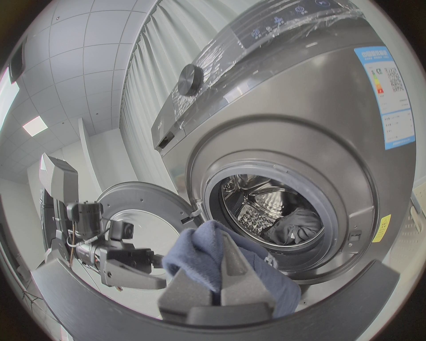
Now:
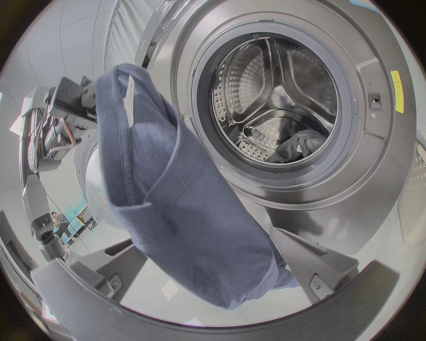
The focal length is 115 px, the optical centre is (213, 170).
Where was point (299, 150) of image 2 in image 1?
[292, 237]
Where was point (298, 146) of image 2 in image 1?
[292, 234]
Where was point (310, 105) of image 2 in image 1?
hidden
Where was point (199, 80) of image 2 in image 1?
[213, 187]
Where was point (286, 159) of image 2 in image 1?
[281, 242]
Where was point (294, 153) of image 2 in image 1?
[288, 239]
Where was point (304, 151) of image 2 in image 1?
[296, 239]
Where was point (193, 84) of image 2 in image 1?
[207, 187]
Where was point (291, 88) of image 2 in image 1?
hidden
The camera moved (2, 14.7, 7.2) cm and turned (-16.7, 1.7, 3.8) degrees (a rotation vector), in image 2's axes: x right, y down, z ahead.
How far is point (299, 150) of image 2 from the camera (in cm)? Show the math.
In image 1: (292, 237)
Lens distortion: too large to triangulate
Estimated depth ≈ 25.0 cm
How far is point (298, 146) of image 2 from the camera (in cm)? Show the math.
In image 1: (292, 234)
Lens distortion: too large to triangulate
Estimated depth ≈ 25.2 cm
